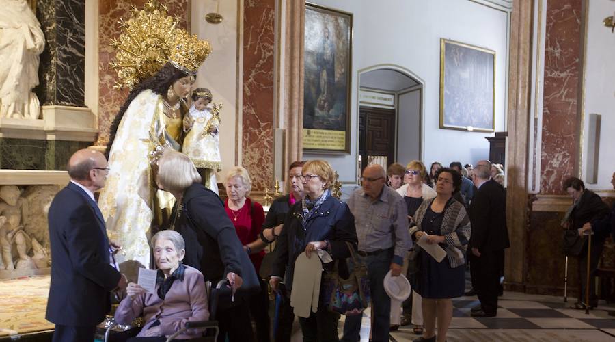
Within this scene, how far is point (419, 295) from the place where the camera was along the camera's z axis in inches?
213

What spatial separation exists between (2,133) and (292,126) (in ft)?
11.3

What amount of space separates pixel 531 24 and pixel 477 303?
149 inches

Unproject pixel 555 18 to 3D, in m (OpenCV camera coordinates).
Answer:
(3.28, -2.01, 7.55)

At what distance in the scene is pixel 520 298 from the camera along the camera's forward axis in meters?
7.27

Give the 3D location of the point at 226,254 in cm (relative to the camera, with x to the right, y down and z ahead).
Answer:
(-43, 44, 304)

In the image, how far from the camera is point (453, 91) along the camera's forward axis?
47.6 feet

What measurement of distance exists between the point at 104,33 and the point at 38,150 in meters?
1.55

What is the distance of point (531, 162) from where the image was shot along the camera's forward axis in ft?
25.2

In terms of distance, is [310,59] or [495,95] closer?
[310,59]

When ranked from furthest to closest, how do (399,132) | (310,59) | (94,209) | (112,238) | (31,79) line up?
(399,132) > (310,59) > (31,79) > (112,238) > (94,209)

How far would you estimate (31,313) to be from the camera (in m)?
4.59

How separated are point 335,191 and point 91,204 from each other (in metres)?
3.62

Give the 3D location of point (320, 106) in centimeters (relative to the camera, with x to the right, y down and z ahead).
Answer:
(28, -133, 1183)

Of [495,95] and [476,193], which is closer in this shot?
[476,193]

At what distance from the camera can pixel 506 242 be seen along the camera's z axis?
6.50 meters

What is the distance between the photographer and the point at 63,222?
111 inches

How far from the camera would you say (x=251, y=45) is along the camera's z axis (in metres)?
7.48

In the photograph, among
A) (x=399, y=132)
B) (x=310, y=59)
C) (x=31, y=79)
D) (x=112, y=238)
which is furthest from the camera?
(x=399, y=132)

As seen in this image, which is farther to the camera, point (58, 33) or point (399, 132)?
point (399, 132)

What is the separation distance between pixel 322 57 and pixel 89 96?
19.7ft

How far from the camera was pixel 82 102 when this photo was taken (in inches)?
265

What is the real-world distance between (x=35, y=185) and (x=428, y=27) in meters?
10.2
